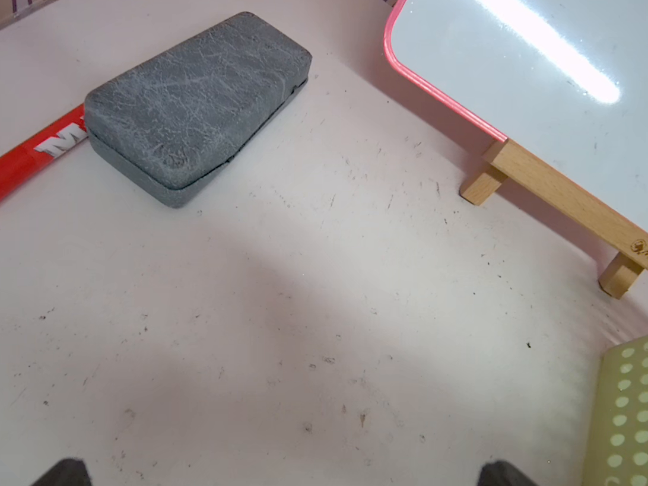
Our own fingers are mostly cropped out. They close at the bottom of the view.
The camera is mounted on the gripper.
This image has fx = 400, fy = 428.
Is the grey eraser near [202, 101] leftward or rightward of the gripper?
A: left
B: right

A

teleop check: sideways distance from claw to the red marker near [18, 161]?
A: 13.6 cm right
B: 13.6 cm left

B

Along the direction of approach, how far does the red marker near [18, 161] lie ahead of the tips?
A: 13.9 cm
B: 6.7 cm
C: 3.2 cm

A

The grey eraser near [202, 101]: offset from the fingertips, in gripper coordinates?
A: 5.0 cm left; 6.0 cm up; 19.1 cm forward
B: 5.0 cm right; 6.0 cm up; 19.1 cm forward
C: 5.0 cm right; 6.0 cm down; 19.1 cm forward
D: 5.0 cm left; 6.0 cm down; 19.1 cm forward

A

